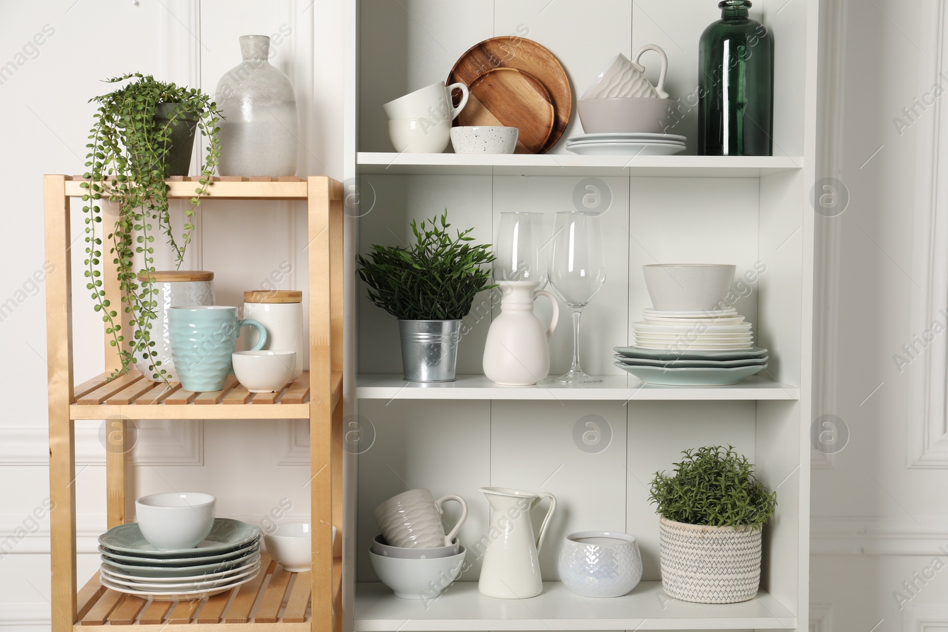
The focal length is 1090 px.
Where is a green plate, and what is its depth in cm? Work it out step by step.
Position in the image: (211, 545)
Endpoints: (99, 543), (258, 535)
Size in the image = sqrt((258 - 99)^2 + (543 - 535)^2) = 159 px
Actual size: about 20.9 cm
Distance from the camera = focal length * actual size / size in the image = 1090 * 20.9 / 159 = 143.3 cm
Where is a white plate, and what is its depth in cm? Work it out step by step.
Position in the image: (184, 584)
Endpoints: (110, 581), (256, 575)
Size in the image = sqrt((256 - 110)^2 + (581 - 575)^2) = 146 px
Actual size: about 18.4 cm
Distance from the camera = focal length * actual size / size in the image = 1090 * 18.4 / 146 = 137.4 cm
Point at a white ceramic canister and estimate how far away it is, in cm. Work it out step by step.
Position in the image: (175, 298)
Endpoints: (151, 380), (188, 270)
Size in the image = sqrt((188 - 151)^2 + (380 - 270)^2) = 116 px
Actual size: about 15.5 cm
Distance from the camera = focal length * actual size / size in the image = 1090 * 15.5 / 116 = 145.6 cm
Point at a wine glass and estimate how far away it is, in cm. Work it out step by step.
Position in the image: (576, 274)
Endpoints: (575, 382), (578, 211)
Size in the image = sqrt((578 - 575)^2 + (382 - 211)^2) = 171 px
Actual size: about 23.4 cm
Distance from the camera = focal length * actual size / size in the image = 1090 * 23.4 / 171 = 149.2 cm
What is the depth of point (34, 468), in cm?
160.7
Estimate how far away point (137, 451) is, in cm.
160.6
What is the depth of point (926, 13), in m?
1.653
